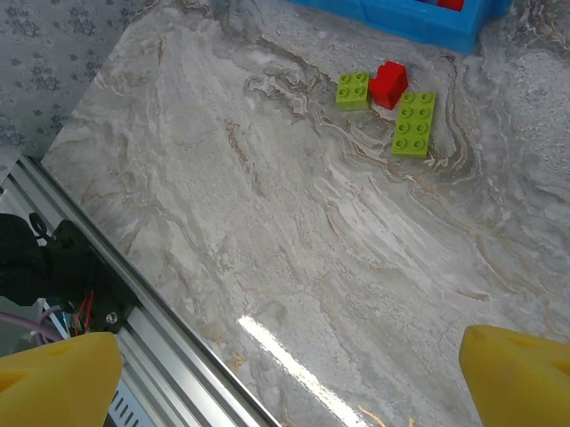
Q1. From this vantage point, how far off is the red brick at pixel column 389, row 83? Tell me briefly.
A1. It's 32.4 centimetres away.

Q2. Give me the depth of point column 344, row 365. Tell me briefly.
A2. That's 30.9 centimetres.

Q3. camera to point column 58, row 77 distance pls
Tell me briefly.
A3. Around 60.3 centimetres.

